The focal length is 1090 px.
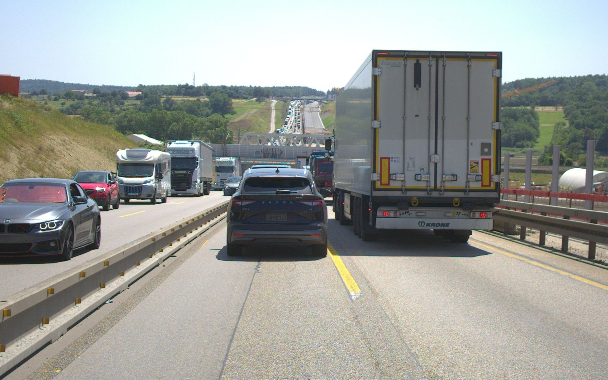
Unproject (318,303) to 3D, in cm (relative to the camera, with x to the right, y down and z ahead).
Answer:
(19, 136, 1268)

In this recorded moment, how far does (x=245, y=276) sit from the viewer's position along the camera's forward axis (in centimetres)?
1575

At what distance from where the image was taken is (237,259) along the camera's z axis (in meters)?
19.0

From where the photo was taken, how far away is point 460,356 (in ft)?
29.5

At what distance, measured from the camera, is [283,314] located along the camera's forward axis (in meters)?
11.6

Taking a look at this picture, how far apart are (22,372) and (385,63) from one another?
1374cm

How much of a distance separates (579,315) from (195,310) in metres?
4.21

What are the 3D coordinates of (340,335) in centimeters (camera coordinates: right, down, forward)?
(36, 138, 1009)

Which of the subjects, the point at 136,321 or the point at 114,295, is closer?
the point at 136,321

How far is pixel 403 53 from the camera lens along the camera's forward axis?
2120cm

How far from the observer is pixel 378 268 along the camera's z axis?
17.4 meters

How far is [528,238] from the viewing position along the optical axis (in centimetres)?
2650

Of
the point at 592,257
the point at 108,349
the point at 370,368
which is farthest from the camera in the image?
the point at 592,257

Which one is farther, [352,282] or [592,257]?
[592,257]

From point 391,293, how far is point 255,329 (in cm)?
364

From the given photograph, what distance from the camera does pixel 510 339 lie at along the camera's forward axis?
10.1m

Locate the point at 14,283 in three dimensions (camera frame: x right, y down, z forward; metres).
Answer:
(-3.86, 1.30, 14.58)

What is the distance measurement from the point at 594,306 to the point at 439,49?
9307mm

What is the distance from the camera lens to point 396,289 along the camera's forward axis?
46.6 ft

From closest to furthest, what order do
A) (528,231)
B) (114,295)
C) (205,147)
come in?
(114,295), (528,231), (205,147)

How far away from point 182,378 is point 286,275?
7.94 metres

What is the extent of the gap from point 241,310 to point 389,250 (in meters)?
9.88
